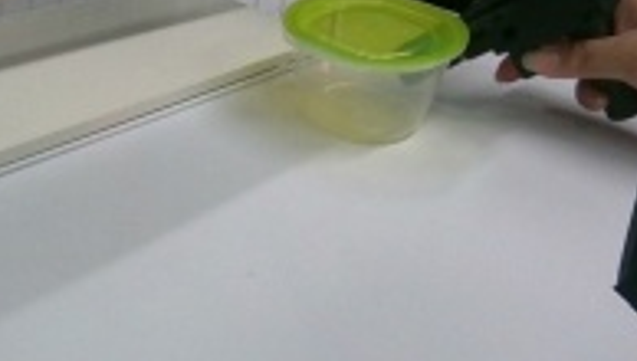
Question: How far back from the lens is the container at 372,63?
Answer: 394 mm

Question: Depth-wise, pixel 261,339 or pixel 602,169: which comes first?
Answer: pixel 261,339

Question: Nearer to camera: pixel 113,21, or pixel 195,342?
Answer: pixel 195,342

